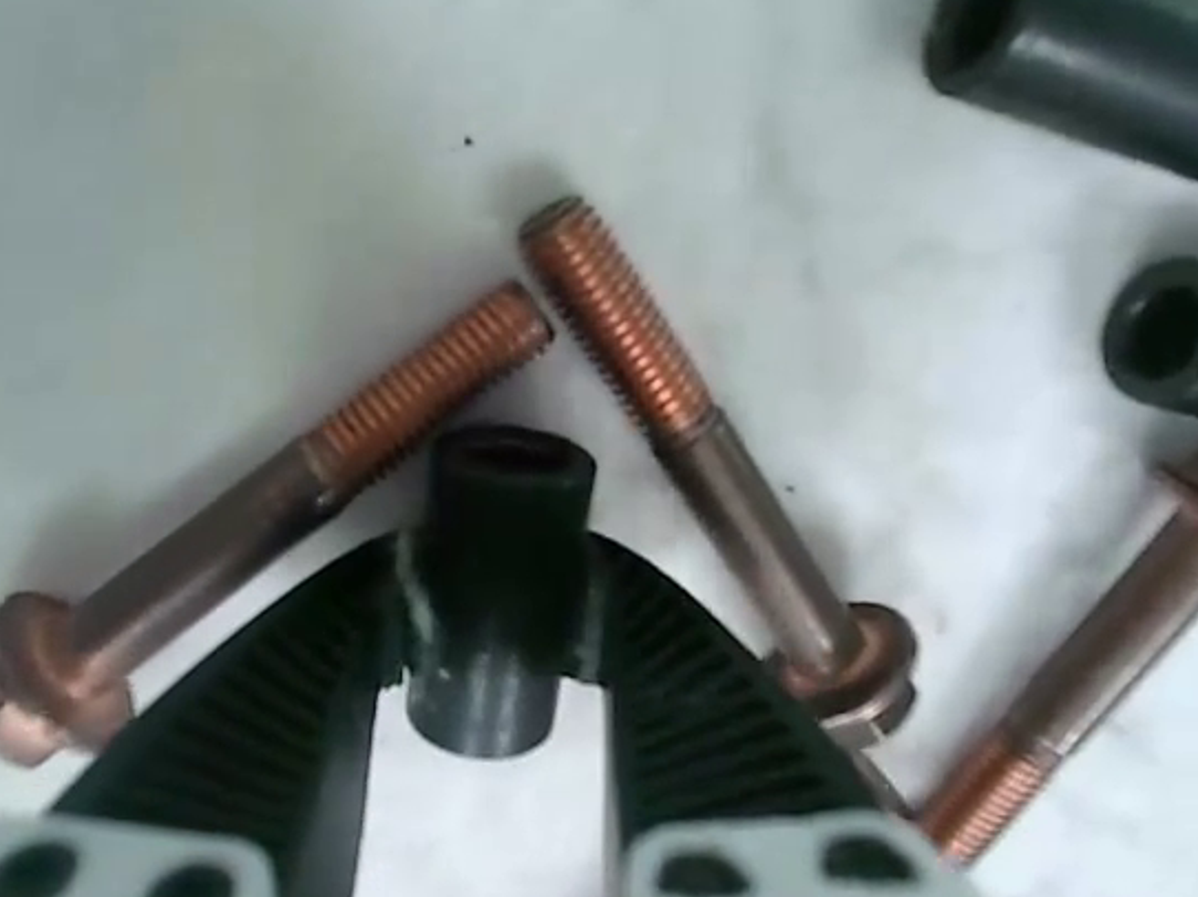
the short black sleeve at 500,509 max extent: 42 mm
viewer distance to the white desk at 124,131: 124 mm
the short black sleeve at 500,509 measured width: 24 mm
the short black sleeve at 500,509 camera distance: 115 mm
